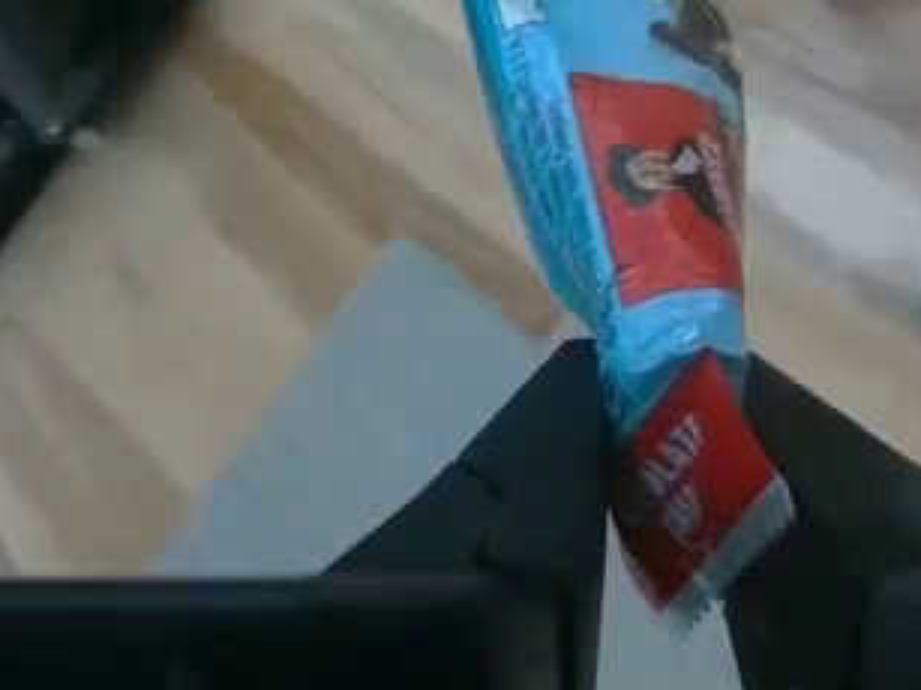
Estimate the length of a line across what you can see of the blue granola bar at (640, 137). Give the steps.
True span ≈ 2.4 cm
Endpoints: (508, 174), (742, 110)
Span in pixels = √((742 − 508)² + (174 − 110)²) = 243 px
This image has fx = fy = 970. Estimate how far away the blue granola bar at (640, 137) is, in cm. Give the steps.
Distance = focal length × true span ÷ span in pixels = 970 × 2.4 ÷ 243 = 9.6 cm
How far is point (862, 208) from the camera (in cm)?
32.0
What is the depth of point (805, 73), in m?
0.342
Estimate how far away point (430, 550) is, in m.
0.061
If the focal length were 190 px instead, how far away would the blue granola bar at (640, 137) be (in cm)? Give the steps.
Distance = focal length × true span ÷ span in pixels = 190 × 2.4 ÷ 243 = 1.9 cm
